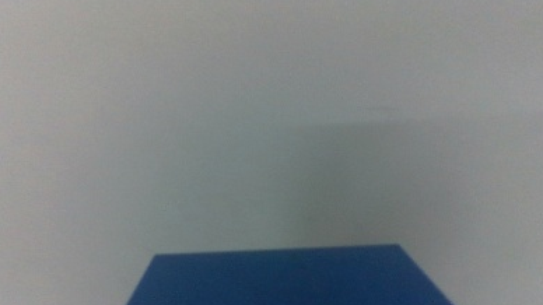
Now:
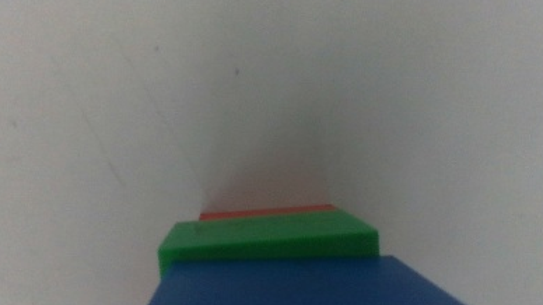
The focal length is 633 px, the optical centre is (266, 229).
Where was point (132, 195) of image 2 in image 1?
hidden
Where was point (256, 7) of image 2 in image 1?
[319, 166]
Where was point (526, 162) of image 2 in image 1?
[509, 278]
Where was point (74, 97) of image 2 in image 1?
[189, 224]
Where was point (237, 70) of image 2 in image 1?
[304, 208]
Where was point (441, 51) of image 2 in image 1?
[446, 198]
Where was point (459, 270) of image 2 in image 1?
out of view
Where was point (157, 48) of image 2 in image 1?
[249, 191]
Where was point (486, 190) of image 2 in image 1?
[481, 298]
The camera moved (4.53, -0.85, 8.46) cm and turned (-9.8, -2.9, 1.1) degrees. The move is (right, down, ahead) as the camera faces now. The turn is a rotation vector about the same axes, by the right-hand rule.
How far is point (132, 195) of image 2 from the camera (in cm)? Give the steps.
Same point in image 1: hidden, so can't triangulate
Depth ≈ 23.2 cm
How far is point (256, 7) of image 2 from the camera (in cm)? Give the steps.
Same point in image 1: (319, 166)
Lens distortion: small
Without the rotation = (319, 166) rotated by (9.8, 2.9, -1.1) degrees = (351, 52)
Shift in x = 351 - 256 = 95 px
Pixels from centre = 351 - 266 = 85 px
Depth = (focal length × move right - pixels from centre × move ahead) / shift = (633 × 4.53 - 85 × 8.46) / 95 = (2867.49 - 719.1) / 95 = 2148.39 / 95 = 22.6 cm
